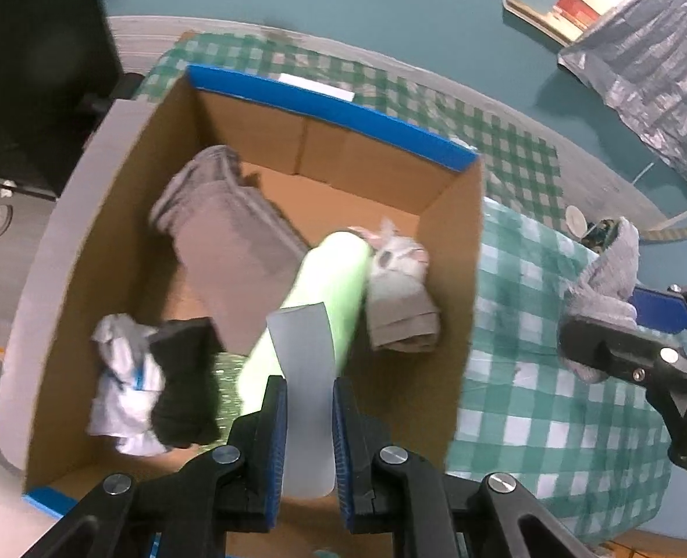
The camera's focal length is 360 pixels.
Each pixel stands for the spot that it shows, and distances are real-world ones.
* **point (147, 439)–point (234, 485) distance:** 0.194 m
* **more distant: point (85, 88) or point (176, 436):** point (85, 88)
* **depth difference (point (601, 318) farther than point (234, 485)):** 0.043 m
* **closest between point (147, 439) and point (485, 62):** point (147, 439)
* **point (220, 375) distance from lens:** 0.227 m
